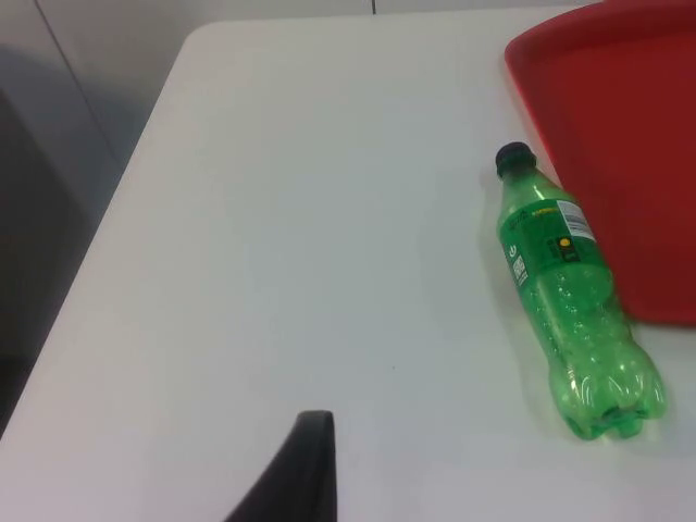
### Answer this for the image: the spot at [238, 371] closer to the camera than the tray at [632, 141]? True or false?
true

### The spot at [349, 347] from the tray at [632, 141], distance? Roughly is fine.
I'd say 307 mm.

### Is the spot at [648, 241] more distant from the camera than 800 mm? True or false?
false

